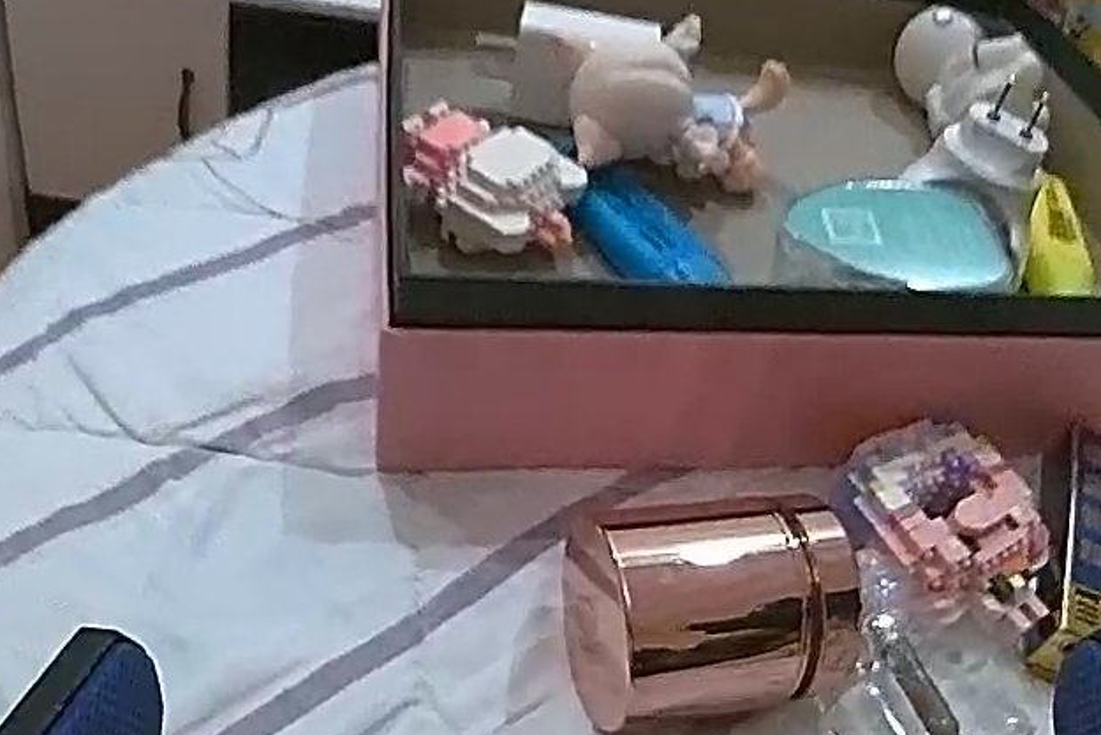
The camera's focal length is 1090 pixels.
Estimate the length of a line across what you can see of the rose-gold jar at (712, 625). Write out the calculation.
True size ≈ 4.6 cm
Endpoints: (692, 497), (727, 715)
Apparent size = √((727 − 692)² + (715 − 497)²) = 221 px
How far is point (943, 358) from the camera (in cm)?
27.2
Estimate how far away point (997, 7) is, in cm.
46.8
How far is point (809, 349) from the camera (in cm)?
26.2
